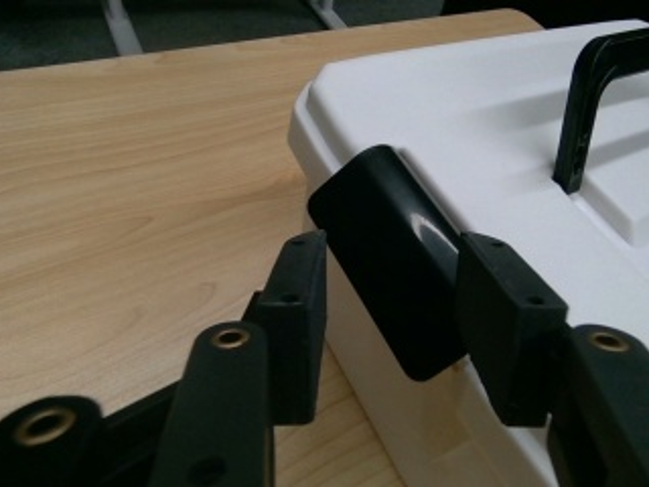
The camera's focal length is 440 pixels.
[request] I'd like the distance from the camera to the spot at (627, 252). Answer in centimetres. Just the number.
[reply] 13.9
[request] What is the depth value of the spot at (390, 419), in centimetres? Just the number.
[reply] 20.2
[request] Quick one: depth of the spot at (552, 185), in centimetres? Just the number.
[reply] 14.8
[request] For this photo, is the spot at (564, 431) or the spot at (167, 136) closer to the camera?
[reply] spot at (564, 431)
